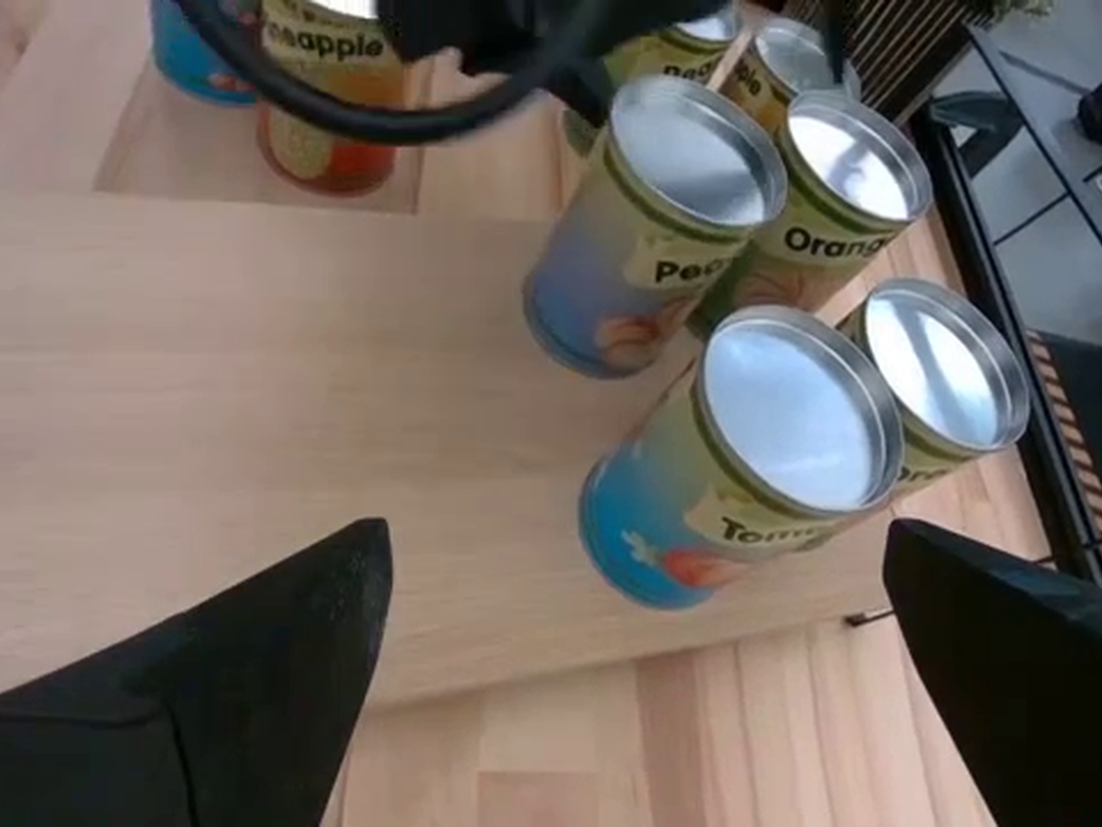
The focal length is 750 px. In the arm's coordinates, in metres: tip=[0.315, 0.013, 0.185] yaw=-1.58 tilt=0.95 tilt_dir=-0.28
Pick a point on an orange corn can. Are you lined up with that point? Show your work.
Orange corn can: at (327, 44)
Spot straight below the gripper: (415, 736)
Error right in the image ≈ -0.082 m
Error up in the image ≈ 0.257 m
Image right, in the arm's axes = (cos(yaw), sin(yaw)) = (cos(-1.58), sin(-1.58)) = (-0.009, -1.000)
Image up, in the arm's axes = (-sin(yaw), cos(yaw)) = (1.000, -0.009)
Move = error right × image right + error up × image up = -0.082 × (-0.009, -1.000) + 0.257 × (1.000, -0.009) = (0.258, 0.080) m
Target = tip + move = (0.315, 0.013) + (0.258, 0.080) = (0.573, 0.093) m
Length of the move = √(0.258² + 0.080²) = 0.270 m
Lined up (within 0.02 m)? 0.270 ≥ 0.02, so no
